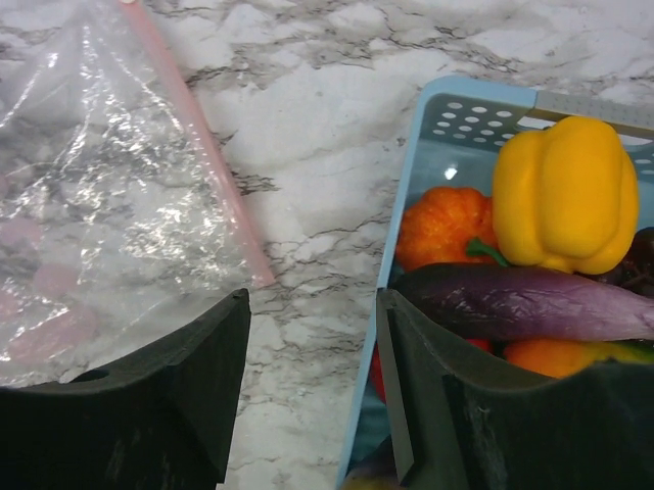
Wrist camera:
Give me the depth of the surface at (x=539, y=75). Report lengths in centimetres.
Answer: I'd say 30.4 centimetres.
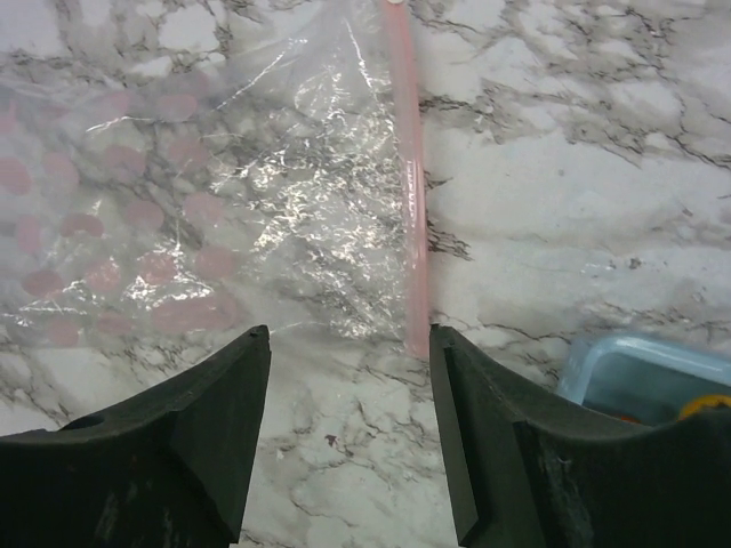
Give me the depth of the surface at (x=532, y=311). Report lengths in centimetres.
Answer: I'd say 30.1 centimetres.
